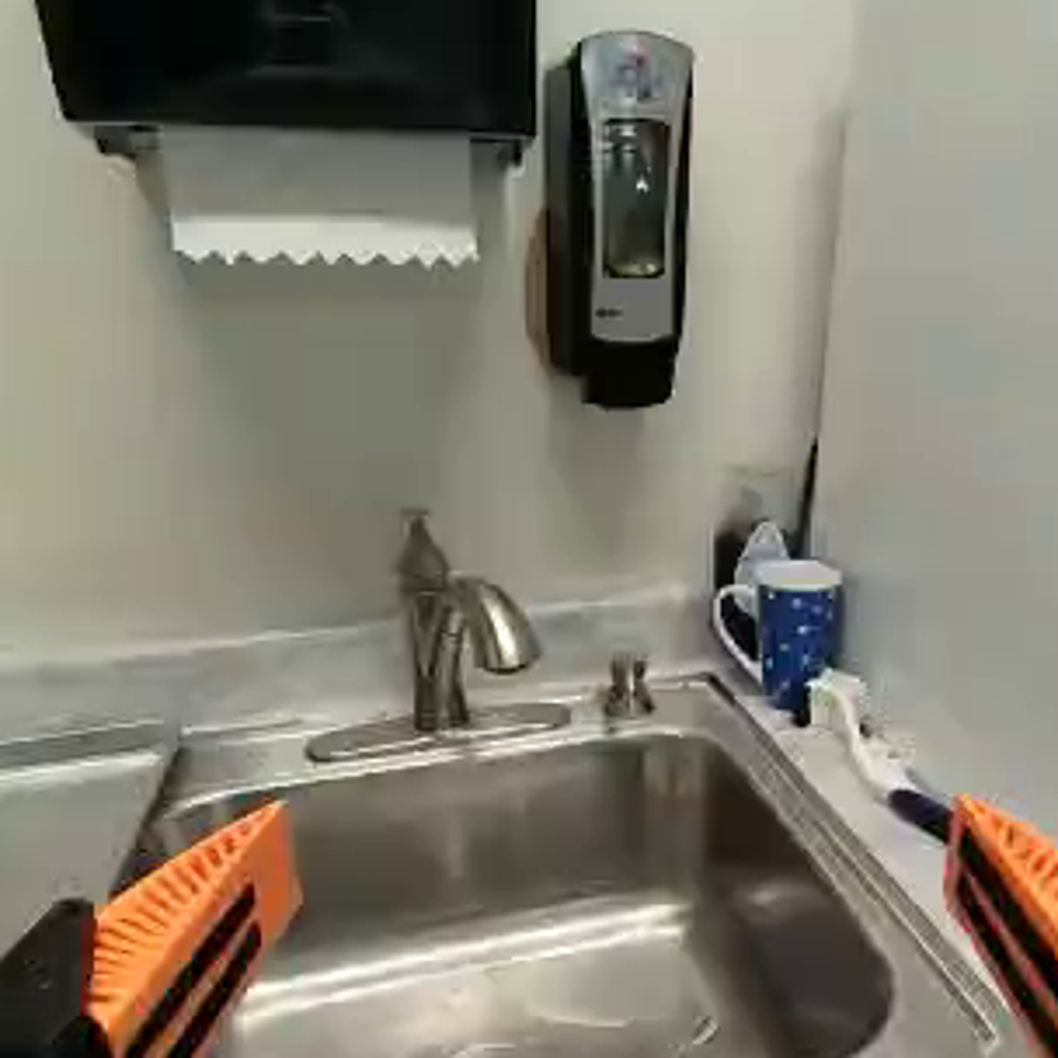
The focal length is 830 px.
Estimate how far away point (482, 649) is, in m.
0.609
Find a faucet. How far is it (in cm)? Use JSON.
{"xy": [454, 607], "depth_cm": 67.2}
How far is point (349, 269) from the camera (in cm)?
75.4
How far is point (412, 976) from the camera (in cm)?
80.8
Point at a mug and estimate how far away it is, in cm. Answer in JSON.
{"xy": [795, 600], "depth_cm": 82.2}
